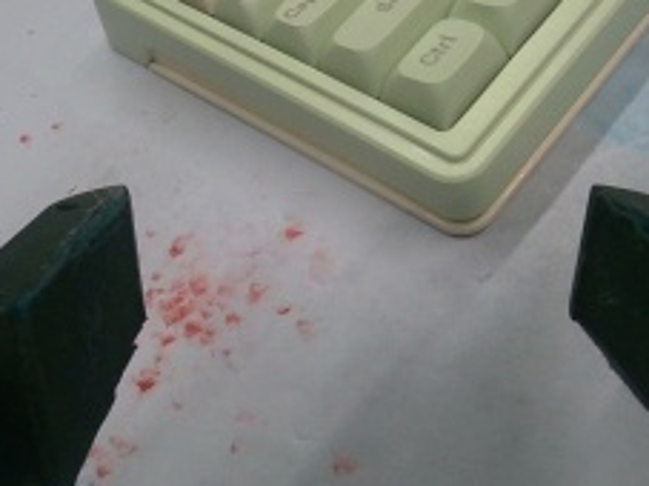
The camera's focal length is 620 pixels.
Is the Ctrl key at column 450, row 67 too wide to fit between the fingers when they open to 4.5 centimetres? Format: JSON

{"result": false}

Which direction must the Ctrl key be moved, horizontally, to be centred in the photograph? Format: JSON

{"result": "left"}

